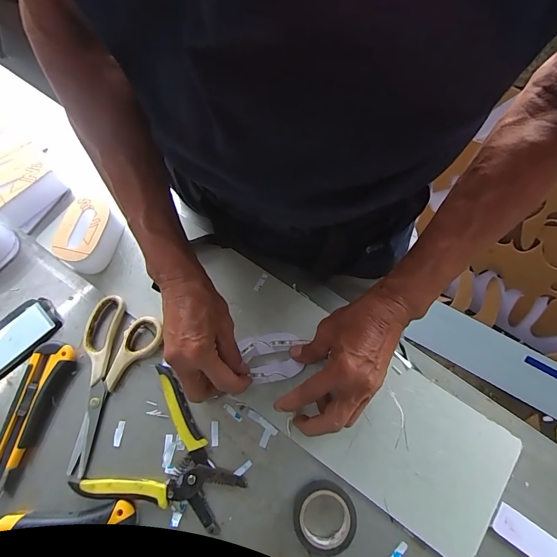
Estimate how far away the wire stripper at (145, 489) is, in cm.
36.9
